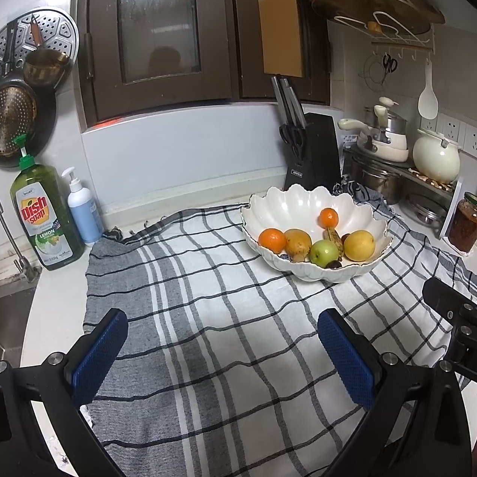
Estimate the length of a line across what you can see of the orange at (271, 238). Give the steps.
Physical size ≈ 4.7 cm
Edge pixels: (261, 232), (285, 246)
Size in the image = √((285 - 261)² + (246 - 232)²) = 28 px
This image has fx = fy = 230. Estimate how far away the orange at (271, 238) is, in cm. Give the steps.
Depth = focal length × physical size / size in the image = 230 × 4.7 / 28 = 38.6 cm
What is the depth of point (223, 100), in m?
0.51
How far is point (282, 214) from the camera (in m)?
0.49
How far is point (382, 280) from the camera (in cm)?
33.9
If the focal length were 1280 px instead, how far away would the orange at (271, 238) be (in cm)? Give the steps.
Depth = focal length × physical size / size in the image = 1280 × 4.7 / 28 = 214.9 cm
